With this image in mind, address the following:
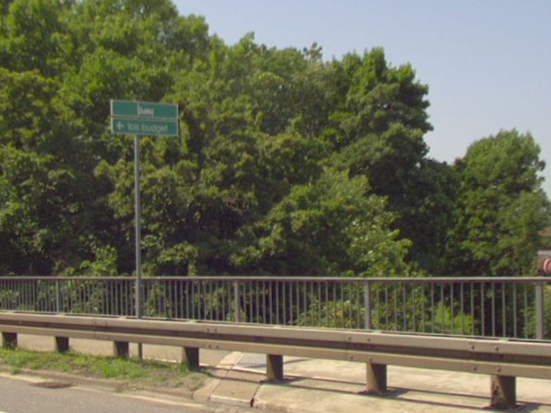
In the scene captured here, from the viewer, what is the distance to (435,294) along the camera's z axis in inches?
442

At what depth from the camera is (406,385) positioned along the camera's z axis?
9.08 metres

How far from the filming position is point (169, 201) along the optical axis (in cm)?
2069

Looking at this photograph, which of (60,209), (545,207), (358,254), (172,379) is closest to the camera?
(172,379)

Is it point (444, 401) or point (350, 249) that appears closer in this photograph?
point (444, 401)

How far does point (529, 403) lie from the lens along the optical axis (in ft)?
25.9

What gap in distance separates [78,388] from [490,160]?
62491mm

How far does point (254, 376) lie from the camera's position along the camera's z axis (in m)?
9.85

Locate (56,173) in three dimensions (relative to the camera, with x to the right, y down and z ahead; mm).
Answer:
(-5402, -796, 20116)

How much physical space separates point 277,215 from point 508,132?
52.9 m

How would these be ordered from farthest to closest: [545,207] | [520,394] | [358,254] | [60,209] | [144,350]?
[545,207] > [358,254] > [60,209] > [144,350] > [520,394]

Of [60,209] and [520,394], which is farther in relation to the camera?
[60,209]

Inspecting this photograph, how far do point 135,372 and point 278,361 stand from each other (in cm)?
197

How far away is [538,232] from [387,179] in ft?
54.2

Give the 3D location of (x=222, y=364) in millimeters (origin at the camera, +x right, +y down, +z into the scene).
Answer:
(-699, 2011, 10861)

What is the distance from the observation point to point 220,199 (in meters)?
18.1

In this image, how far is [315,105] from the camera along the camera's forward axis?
61213mm

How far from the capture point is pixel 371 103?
53.1 meters

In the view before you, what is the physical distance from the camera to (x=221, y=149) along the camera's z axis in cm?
1998

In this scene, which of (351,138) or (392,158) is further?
(351,138)

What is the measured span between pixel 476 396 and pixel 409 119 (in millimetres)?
47040

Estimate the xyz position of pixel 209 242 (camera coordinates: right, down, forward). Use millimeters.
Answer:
(-1517, 810, 19082)

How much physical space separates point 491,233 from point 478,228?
1.14 metres
